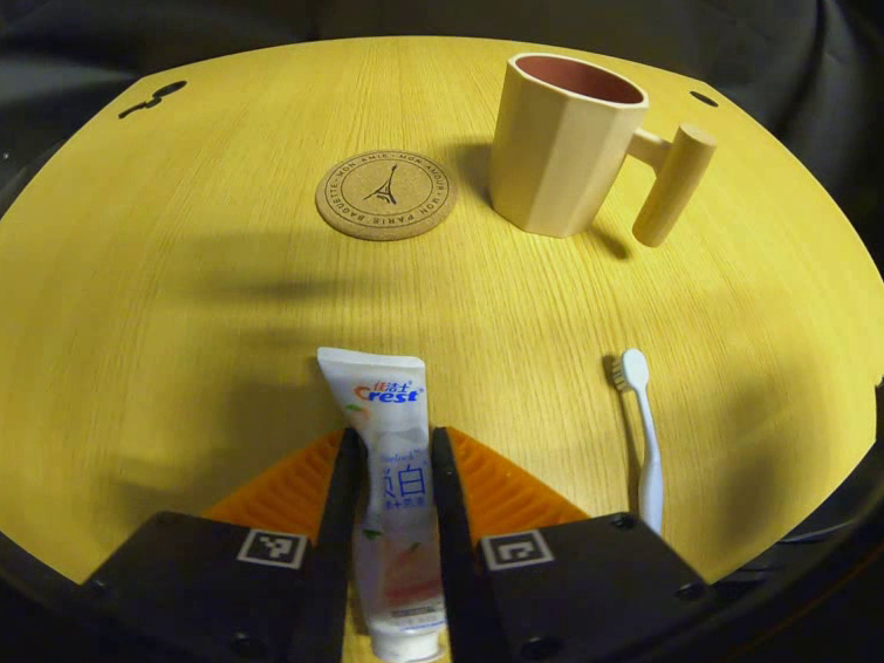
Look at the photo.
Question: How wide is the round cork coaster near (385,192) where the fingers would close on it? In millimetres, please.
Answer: 90

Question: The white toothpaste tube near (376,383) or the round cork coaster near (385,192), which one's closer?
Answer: white toothpaste tube

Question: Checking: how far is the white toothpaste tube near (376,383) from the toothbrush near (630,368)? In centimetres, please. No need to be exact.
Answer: 12

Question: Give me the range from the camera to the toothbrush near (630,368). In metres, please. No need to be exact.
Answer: 0.15

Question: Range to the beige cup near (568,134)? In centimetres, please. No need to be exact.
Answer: 15

